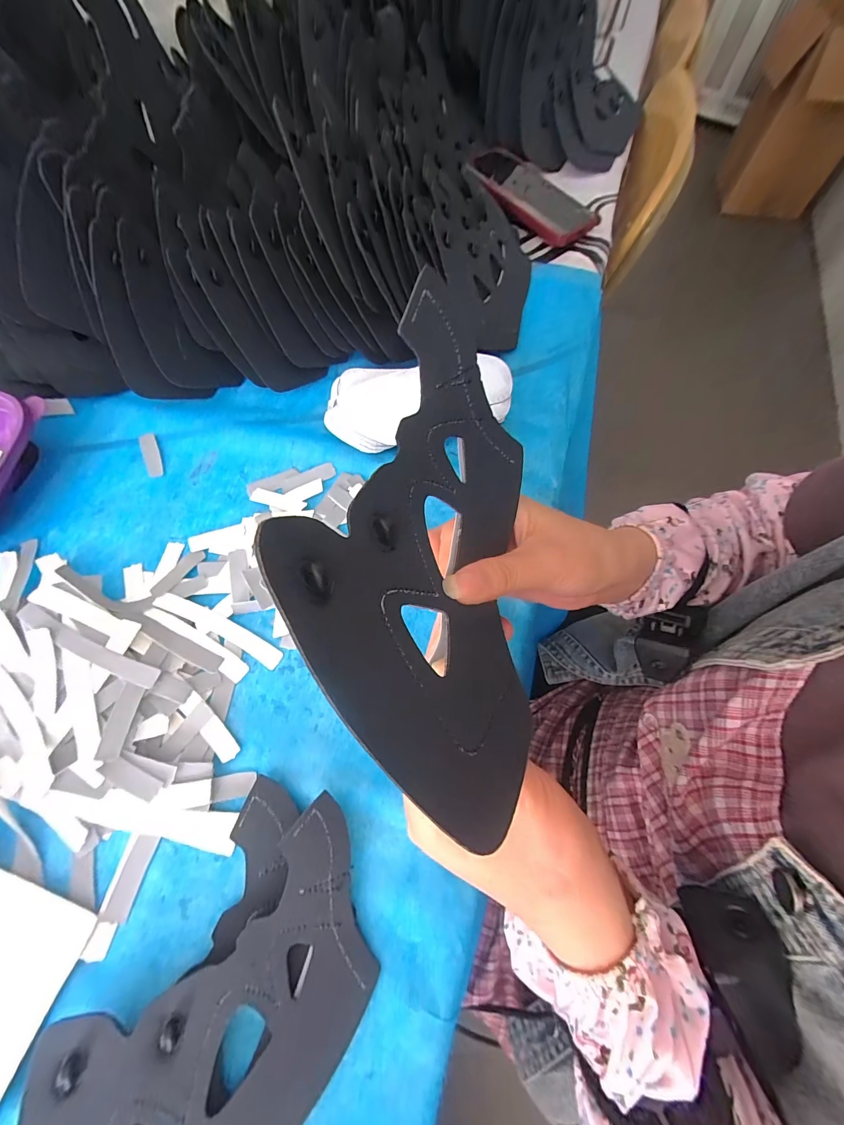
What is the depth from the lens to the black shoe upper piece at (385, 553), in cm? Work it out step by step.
Edges: (430, 267), (444, 834)
Physical size across the view ≈ 23.7 cm
Apparent size = √((444 - 430)² + (834 - 267)²) = 567 px
Focal length ≈ 370 px
Distance = focal length × physical size / apparent size = 370 × 23.7 / 567 = 15.5 cm
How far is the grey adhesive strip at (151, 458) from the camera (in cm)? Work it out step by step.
Edges: (145, 433), (157, 478)
Physical size across the view ≈ 4.1 cm
Apparent size = √((157 - 145)² + (478 - 433)²) = 47 px
Distance = focal length × physical size / apparent size = 370 × 4.1 / 47 = 32.3 cm
